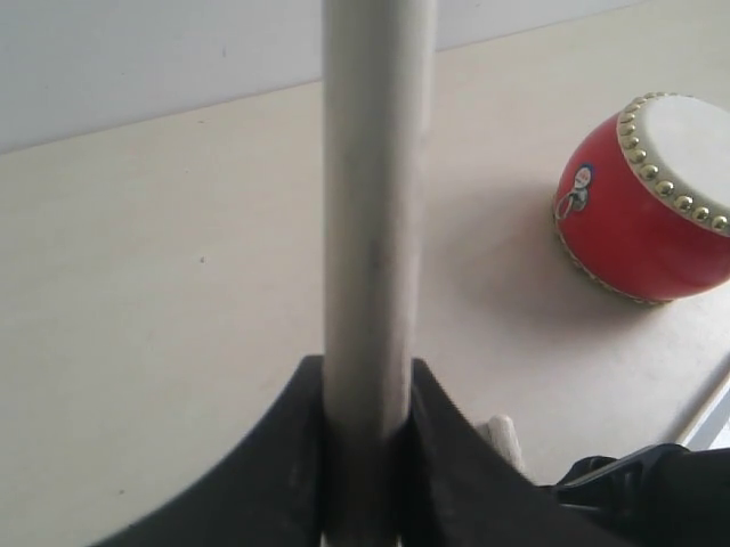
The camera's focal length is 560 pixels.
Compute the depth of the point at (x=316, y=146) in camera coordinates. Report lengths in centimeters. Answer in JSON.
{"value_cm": 43.2}

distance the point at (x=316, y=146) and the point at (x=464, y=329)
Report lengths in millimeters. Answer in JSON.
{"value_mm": 178}

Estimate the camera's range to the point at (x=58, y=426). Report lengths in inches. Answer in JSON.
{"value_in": 11.2}

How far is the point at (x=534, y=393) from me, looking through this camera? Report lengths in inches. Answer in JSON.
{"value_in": 14.0}

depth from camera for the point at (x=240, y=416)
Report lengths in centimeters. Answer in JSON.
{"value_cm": 30.7}

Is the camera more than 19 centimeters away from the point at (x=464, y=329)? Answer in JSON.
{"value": true}

